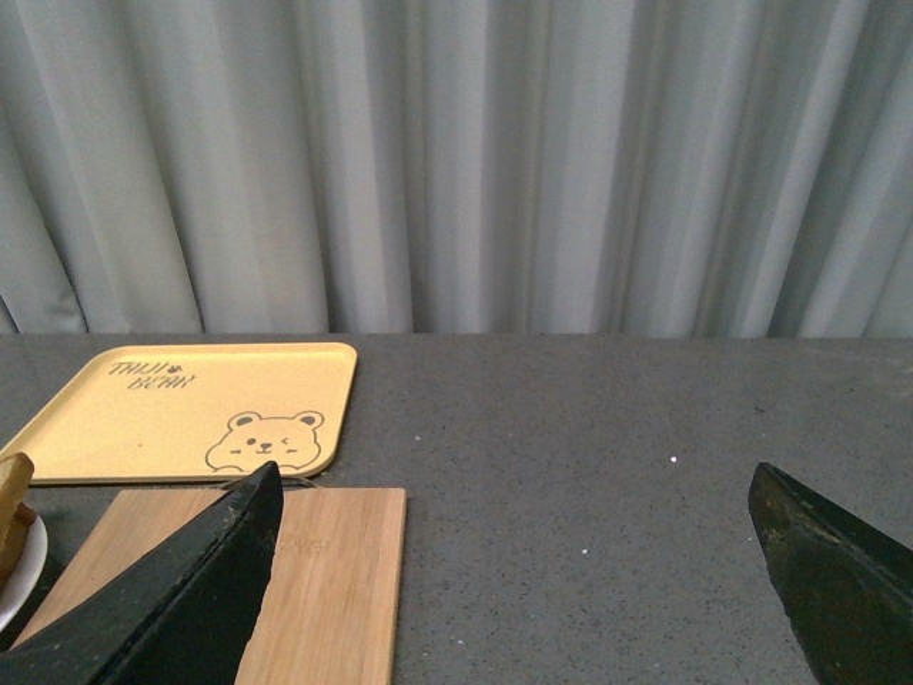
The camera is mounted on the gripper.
gripper to the plate at 26,571: go left or go right?
left
What's the image-vertical offset of the plate at 26,571 from the gripper's line in the wrist camera? I need it in mm.
down by 258
Forward distance along the gripper's axis, fingertips to the plate at 26,571? I need it in mm. Digits only.
183
